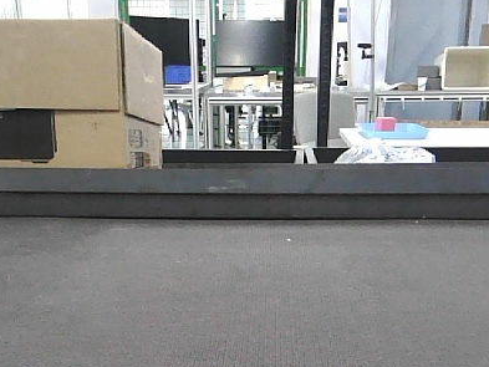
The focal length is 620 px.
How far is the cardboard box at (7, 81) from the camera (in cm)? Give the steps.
True size ≈ 20.8 cm
Edges: (7, 20), (7, 166)
Size in the image = 166 − 20 = 146 px
Distance from the camera = focal length × true size / size in the image = 620 × 20.8 / 146 = 88.3 cm
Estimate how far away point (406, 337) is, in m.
0.527
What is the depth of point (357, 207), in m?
0.907
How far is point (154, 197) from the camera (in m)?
0.924
